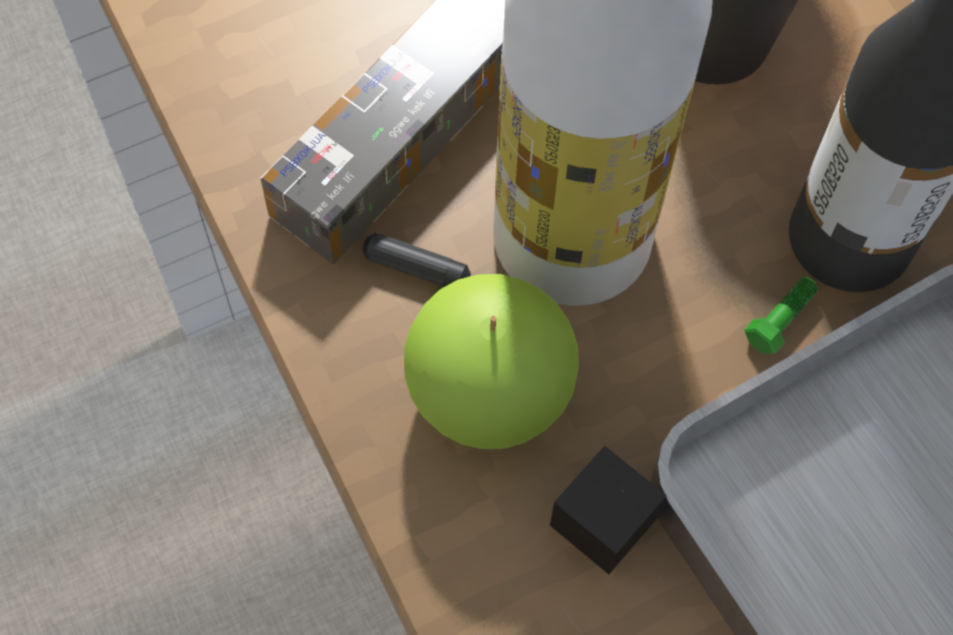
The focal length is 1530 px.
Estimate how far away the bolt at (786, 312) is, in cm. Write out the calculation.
Real size ≈ 4.2 cm
Edge pixels: (753, 347), (815, 284)
Size in the image = √((815 − 753)² + (347 − 284)²) = 88 px
Depth = focal length × real size ÷ size in the image = 1530 × 4.2 ÷ 88 = 73.0 cm
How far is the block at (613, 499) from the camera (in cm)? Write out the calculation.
Real size ≈ 4.2 cm
Edge pixels: (575, 546), (636, 472)
Size in the image = √((636 − 575)² + (546 − 472)²) = 96 px
Depth = focal length × real size ÷ size in the image = 1530 × 4.2 ÷ 96 = 66.9 cm
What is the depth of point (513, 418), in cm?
63.6
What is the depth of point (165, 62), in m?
0.768
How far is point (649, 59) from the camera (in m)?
0.541
